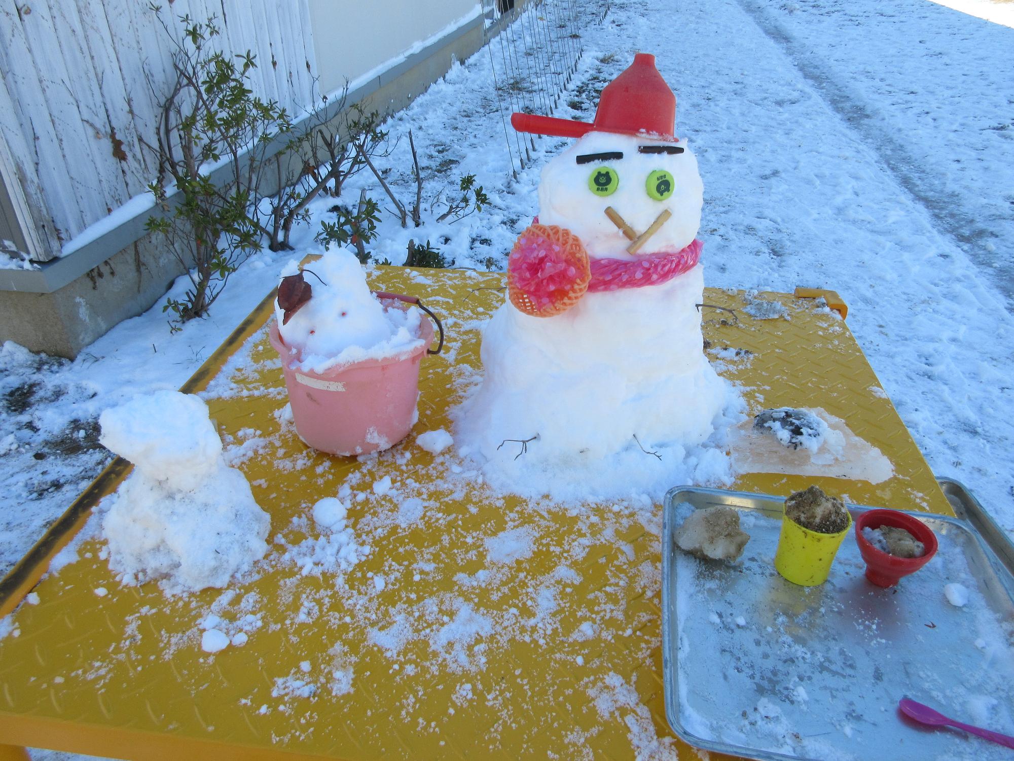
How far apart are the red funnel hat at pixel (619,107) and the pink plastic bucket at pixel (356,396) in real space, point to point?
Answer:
Around 14.3 inches.
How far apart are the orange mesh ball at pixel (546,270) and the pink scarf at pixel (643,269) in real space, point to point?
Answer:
Around 3.7 inches.
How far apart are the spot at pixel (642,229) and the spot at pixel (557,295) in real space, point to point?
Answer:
Around 4.1 inches.
